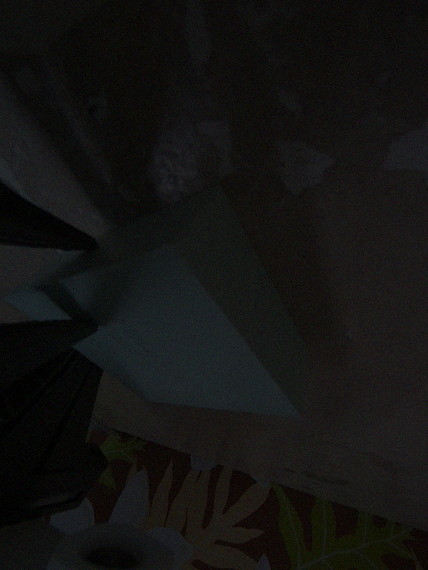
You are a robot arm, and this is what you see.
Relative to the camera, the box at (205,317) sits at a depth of 71 millimeters.
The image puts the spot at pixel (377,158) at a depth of 62 millimeters.
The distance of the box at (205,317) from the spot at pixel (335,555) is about 616 millimeters.
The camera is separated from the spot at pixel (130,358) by 109 millimeters.
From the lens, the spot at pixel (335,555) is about 416 millimeters away.
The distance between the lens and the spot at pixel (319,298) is 100 millimeters.
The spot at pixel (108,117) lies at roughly 74 millimeters from the camera.
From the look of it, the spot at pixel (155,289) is 68 millimeters from the camera.
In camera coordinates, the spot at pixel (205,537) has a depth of 439 millimeters.
